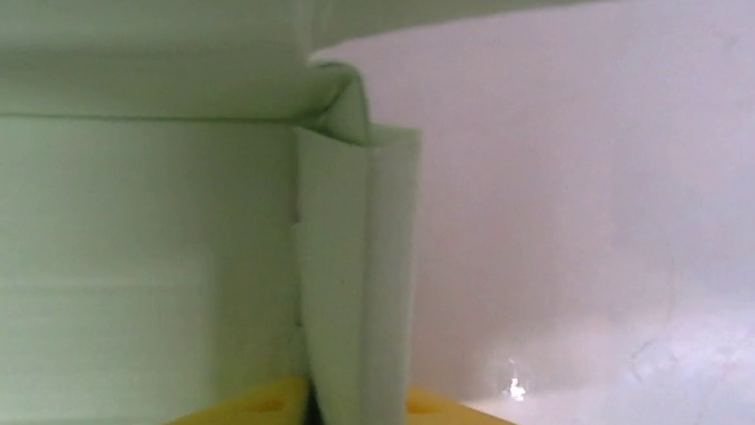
Prompt: From the wrist camera view, how far is the paper box near 167,198 from the fingertips?
Response: About 4.9 centimeters

Prompt: How far does the hand need to go straight ahead to be even with the lid near 80,13?
Response: About 0.9 centimeters

Prompt: On which side, left or right, of the fingers is the lid near 80,13?
Response: Left

Prompt: I'm the arm. In my wrist camera, how far is the lid near 80,13 above or below where I'm pointing?
Response: Up by 6.6 centimeters

